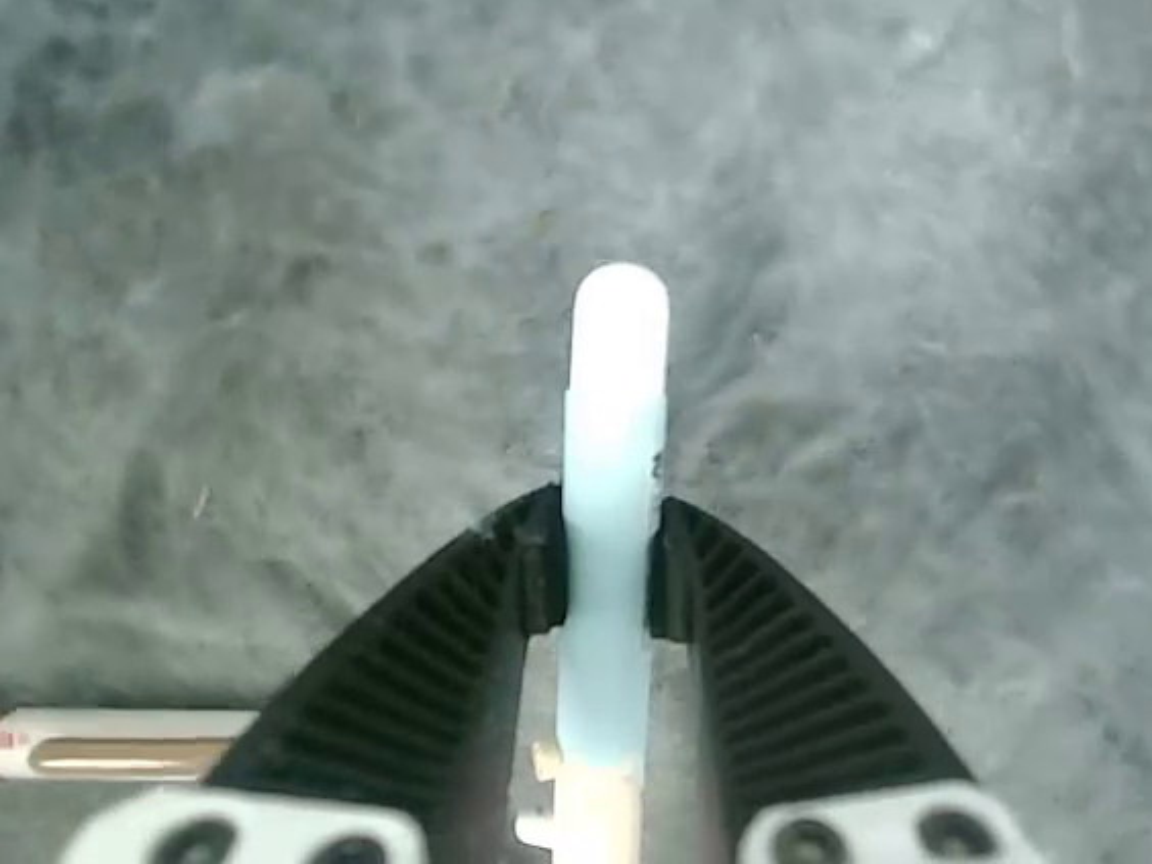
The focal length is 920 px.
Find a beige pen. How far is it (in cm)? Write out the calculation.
Location: (48, 742)
Opposite edges: (126, 781), (127, 711)
Size in pixels = sqrt((127 - 126)^2 + (781 - 711)^2) = 70 px
Real size: about 1.1 cm
Depth = focal length * real size / size in pixels = 920 * 1.1 / 70 = 14.5 cm
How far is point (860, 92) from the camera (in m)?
0.136
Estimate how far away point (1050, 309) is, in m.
0.145
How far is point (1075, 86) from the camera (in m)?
0.137
